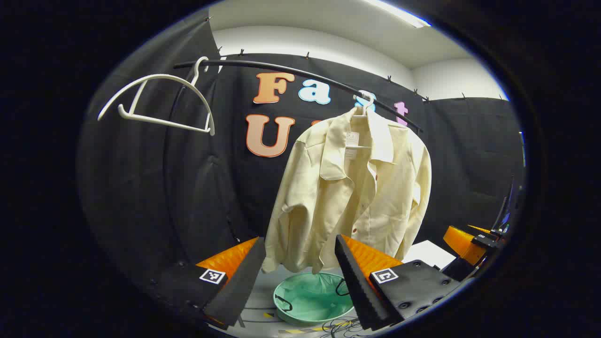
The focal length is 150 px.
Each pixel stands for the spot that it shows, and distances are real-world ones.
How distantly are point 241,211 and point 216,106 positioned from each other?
0.91m

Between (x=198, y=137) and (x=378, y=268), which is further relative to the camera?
(x=198, y=137)

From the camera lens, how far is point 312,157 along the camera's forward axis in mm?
377

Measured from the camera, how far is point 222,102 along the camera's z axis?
849 millimetres

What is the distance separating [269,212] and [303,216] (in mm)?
749

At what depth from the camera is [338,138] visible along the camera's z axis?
1.215 feet

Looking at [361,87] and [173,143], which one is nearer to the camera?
[173,143]

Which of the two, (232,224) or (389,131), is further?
(232,224)

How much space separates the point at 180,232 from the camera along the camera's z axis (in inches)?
21.93

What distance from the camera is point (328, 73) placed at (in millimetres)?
928

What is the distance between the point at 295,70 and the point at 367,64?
124.8 centimetres

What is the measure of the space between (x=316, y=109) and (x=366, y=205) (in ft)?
2.71

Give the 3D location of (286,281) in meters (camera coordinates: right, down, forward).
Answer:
(-0.071, 0.691, 0.606)

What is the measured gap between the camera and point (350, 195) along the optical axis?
404mm

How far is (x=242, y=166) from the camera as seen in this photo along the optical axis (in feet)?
3.28

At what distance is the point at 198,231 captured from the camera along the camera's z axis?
27.79 inches

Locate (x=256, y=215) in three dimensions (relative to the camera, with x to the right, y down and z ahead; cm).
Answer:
(-33.2, 38.7, 107.0)

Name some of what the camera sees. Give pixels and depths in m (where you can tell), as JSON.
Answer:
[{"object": "shirt", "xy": [357, 197]}, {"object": "empty hanger", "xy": [160, 100]}, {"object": "laundry hamper", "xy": [312, 300]}, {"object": "rail", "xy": [293, 70], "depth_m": 0.277}]
